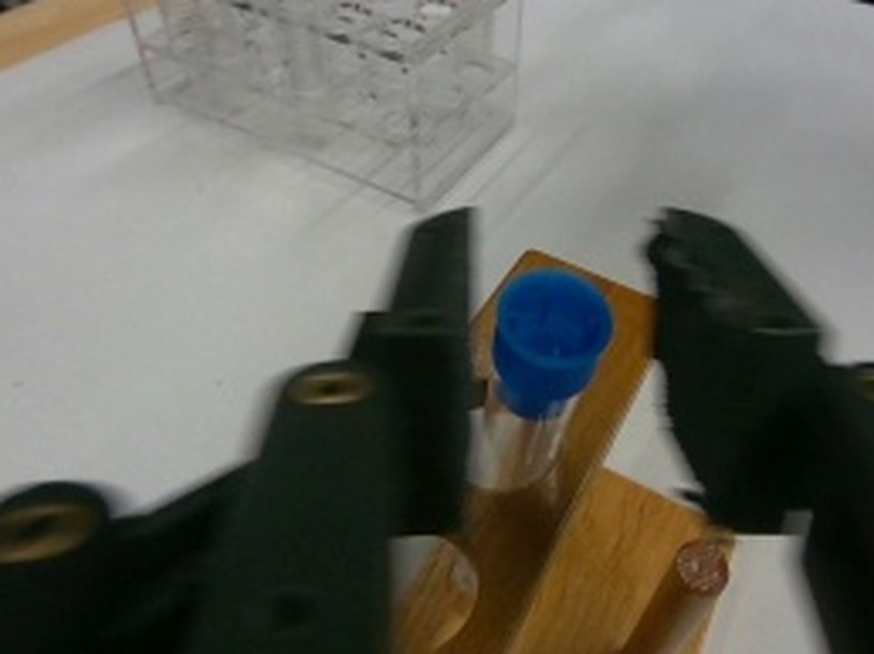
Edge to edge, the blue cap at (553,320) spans 0.012 m.
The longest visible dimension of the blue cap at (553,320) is 0.019 m.
